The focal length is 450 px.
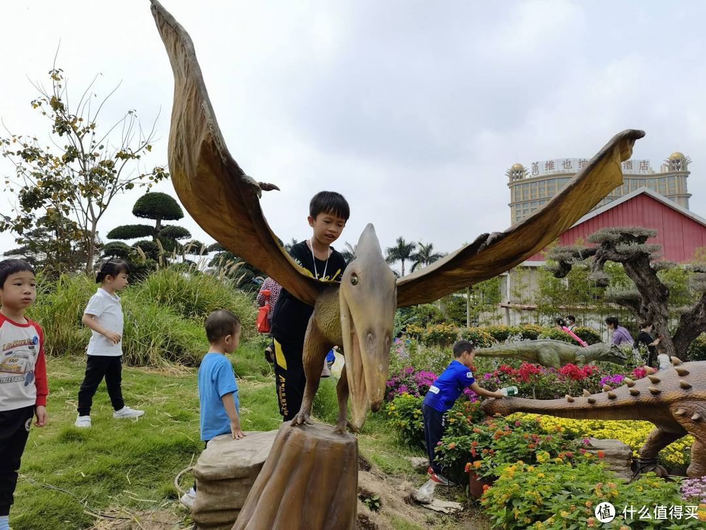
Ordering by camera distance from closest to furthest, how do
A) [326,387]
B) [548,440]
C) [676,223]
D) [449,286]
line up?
[449,286]
[548,440]
[326,387]
[676,223]

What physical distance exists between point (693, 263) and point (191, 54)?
14241mm

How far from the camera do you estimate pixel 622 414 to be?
3.72m

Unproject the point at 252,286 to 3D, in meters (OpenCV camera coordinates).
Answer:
(-2.81, 0.59, 12.43)

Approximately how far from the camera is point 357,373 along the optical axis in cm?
121

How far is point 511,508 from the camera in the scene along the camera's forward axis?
8.81ft

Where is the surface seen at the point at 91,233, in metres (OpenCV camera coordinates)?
(-4.63, -0.56, 7.92)

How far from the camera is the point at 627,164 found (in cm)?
2983

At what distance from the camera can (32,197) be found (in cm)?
788

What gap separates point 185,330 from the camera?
6.39 metres

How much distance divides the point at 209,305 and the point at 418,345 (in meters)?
4.96

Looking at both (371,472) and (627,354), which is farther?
(627,354)

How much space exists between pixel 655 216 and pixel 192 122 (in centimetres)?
1828

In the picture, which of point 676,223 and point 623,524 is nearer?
point 623,524

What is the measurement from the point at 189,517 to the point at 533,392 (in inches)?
184

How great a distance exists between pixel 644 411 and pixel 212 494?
337 cm

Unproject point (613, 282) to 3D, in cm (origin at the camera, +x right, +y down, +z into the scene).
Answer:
(791, 53, 1358)

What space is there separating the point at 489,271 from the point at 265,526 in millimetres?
1166

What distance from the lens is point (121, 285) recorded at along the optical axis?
3.88 metres

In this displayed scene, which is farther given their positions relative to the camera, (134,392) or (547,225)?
(134,392)

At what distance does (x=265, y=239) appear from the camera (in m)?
1.46

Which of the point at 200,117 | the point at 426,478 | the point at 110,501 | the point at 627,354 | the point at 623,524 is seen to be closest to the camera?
the point at 200,117

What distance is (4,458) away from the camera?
7.23 ft
